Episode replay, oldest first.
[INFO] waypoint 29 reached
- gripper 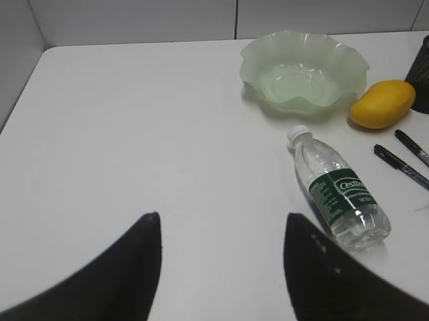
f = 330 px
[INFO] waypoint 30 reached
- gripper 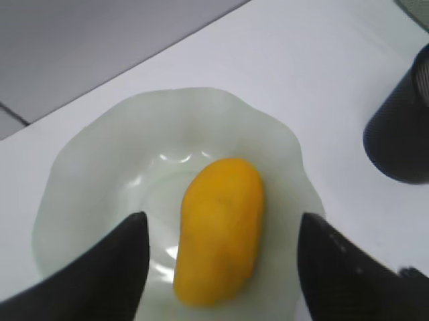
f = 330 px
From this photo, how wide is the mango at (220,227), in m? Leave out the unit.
0.061
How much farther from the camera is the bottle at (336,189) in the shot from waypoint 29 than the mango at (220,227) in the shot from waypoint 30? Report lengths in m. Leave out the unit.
0.137
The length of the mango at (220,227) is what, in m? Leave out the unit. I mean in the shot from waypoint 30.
0.108
